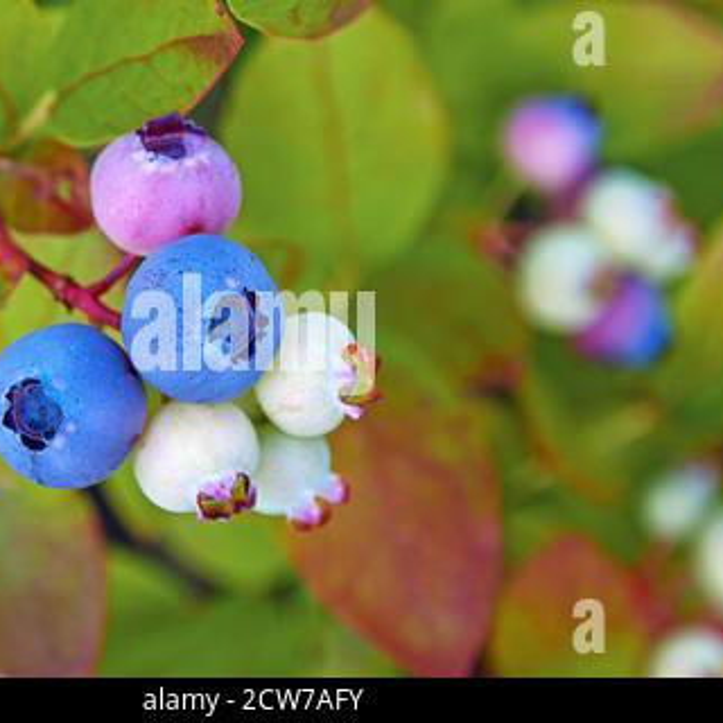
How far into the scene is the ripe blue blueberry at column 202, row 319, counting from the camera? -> 14.0 cm.
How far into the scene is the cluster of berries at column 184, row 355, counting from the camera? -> 14.2 cm.
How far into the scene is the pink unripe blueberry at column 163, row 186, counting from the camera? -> 14.7 cm.
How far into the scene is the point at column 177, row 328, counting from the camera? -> 14.2 cm.
